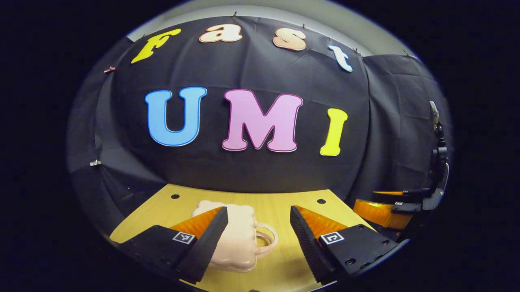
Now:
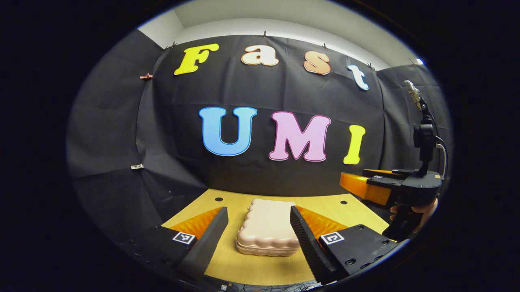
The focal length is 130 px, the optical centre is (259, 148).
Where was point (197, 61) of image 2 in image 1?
[155, 46]
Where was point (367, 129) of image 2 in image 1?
[349, 115]
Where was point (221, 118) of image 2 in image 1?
[166, 102]
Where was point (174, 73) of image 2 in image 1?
[132, 61]
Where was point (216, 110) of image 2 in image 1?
[161, 94]
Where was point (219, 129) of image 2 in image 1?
[164, 115]
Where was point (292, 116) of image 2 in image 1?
[251, 94]
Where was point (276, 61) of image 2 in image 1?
[239, 36]
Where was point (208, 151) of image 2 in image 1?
[154, 142]
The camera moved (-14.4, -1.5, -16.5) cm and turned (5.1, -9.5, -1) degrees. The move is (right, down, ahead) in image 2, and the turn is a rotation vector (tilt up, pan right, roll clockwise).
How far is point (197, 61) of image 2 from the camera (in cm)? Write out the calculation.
Match in image 1: (155, 46)
Lens distortion: too large to triangulate
Depth by eye ≈ 73.8 cm
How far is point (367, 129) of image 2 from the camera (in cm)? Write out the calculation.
Match in image 1: (349, 115)
Lens distortion: too large to triangulate
Depth by eye ≈ 74.2 cm
